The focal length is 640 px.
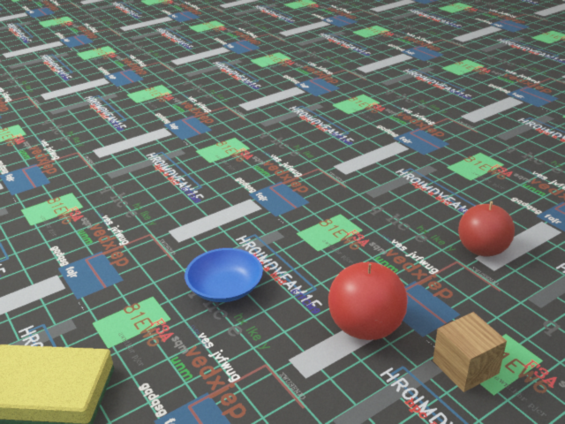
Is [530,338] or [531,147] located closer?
[530,338]

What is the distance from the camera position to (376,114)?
1029mm

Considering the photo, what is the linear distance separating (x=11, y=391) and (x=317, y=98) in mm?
704

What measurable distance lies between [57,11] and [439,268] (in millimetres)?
1228

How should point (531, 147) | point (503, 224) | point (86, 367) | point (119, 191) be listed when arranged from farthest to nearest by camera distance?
point (531, 147) → point (119, 191) → point (503, 224) → point (86, 367)

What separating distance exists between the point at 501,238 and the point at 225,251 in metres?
0.302

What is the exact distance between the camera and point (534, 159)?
89.6 cm

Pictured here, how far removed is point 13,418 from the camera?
1.790 ft

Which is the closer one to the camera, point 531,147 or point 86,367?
point 86,367

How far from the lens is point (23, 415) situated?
542mm

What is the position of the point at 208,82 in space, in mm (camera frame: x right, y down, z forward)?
(-134, -235, 1157)

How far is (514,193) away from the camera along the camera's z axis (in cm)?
82.7

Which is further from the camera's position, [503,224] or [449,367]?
[503,224]

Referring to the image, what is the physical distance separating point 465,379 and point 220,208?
387mm

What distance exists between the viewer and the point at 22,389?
55.2cm

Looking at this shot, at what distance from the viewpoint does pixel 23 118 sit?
1056 mm

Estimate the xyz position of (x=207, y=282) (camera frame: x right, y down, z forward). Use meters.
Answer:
(-0.081, 0.077, 0.694)

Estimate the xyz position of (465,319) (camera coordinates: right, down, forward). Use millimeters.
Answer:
(167, 98, 582)

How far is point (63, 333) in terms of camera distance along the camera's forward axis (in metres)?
0.642

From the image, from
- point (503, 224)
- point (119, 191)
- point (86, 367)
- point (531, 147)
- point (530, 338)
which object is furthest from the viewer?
point (531, 147)

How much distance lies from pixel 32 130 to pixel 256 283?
0.557 metres

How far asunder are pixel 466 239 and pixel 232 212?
0.949 feet

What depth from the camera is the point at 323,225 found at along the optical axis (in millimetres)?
781
